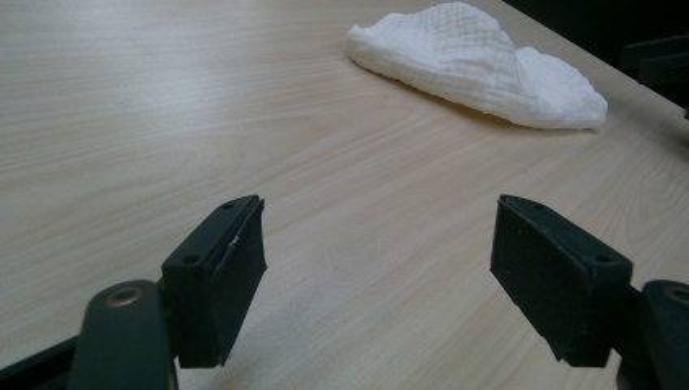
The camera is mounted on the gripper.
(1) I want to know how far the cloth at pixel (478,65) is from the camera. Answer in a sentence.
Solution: Looking through the camera, the cloth at pixel (478,65) is about 271 millimetres away.
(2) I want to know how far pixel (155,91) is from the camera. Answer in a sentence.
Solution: Looking through the camera, pixel (155,91) is about 204 millimetres away.
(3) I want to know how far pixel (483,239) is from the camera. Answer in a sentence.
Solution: Looking through the camera, pixel (483,239) is about 198 millimetres away.
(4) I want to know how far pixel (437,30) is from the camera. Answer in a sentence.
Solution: Looking through the camera, pixel (437,30) is about 288 millimetres away.
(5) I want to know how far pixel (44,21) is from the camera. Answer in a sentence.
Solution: Looking through the camera, pixel (44,21) is about 217 millimetres away.
